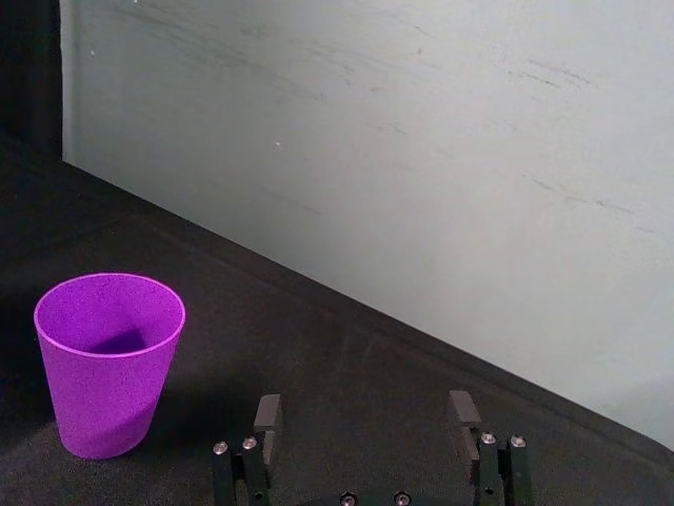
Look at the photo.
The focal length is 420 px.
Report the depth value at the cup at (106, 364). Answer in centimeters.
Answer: Maybe 17.7 centimeters.
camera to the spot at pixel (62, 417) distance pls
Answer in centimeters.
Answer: 20.2 centimeters or so.
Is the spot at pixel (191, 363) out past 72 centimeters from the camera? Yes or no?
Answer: No
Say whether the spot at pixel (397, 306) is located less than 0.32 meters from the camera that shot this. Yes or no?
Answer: No
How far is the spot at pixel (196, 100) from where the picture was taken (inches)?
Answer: Depth: 29.0 inches.
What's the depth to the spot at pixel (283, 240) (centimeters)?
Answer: Close to 78.1 centimeters.
